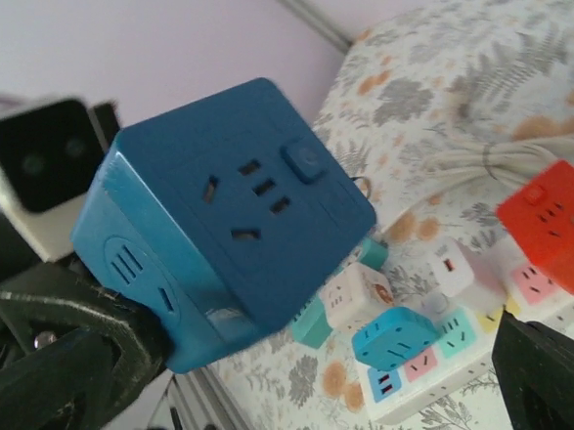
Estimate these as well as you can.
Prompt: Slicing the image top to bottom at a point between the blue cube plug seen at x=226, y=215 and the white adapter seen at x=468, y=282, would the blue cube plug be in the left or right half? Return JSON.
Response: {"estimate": "left"}

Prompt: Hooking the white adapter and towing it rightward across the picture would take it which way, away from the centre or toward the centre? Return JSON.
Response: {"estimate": "away from the centre"}

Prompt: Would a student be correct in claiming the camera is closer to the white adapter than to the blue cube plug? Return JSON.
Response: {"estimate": "no"}

